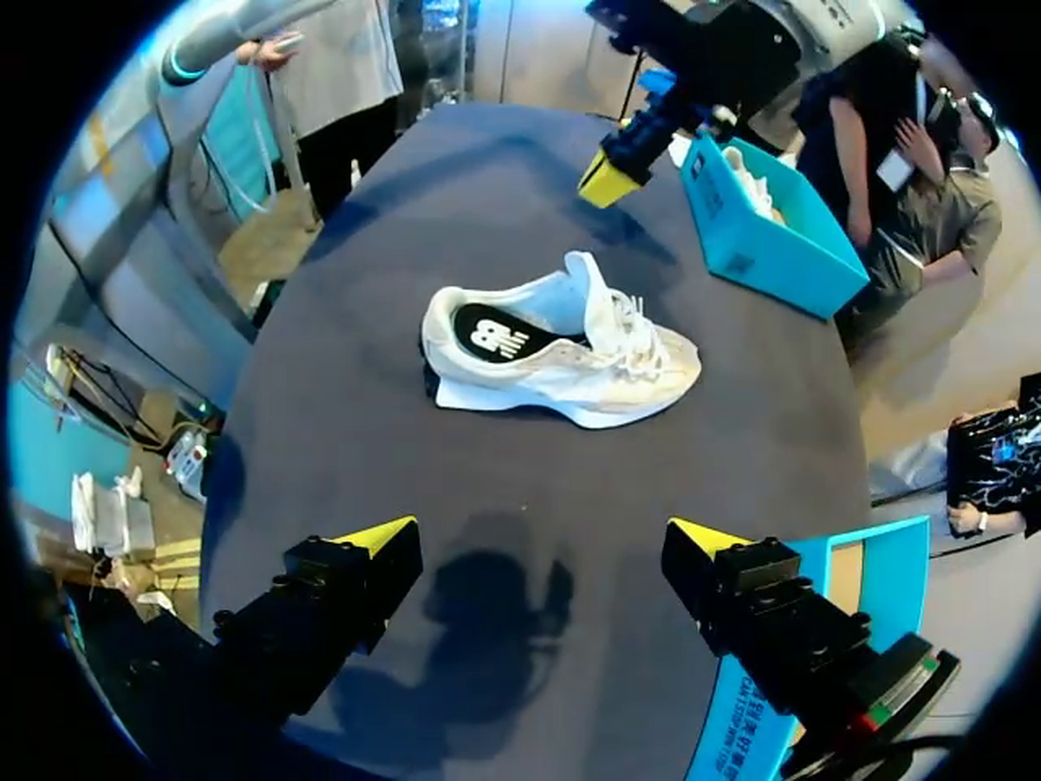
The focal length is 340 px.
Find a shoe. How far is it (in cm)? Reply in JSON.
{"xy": [553, 350], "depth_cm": 26.2}
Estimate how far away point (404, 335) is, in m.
0.373
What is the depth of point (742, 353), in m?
0.425
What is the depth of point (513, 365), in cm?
27.4
